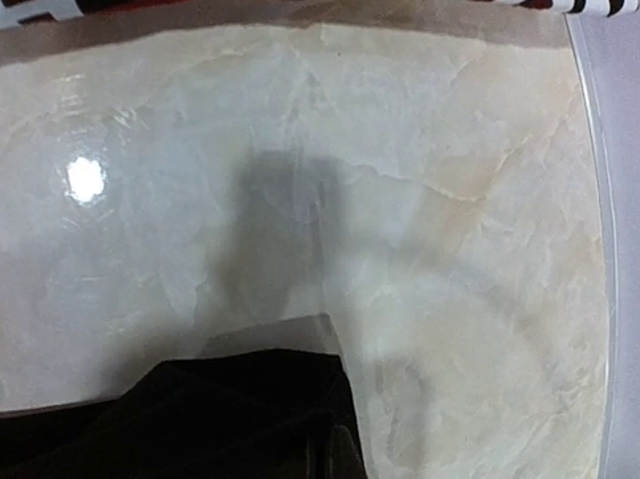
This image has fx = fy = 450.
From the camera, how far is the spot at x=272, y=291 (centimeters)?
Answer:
approx. 15.5cm
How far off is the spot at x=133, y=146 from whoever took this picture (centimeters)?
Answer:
approx. 13.6cm
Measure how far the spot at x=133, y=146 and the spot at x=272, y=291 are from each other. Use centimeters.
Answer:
approx. 6.8cm
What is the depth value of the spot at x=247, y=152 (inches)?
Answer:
approx. 5.8in
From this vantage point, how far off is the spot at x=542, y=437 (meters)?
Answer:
approx. 0.207m
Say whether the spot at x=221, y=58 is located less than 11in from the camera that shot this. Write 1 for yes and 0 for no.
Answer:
1
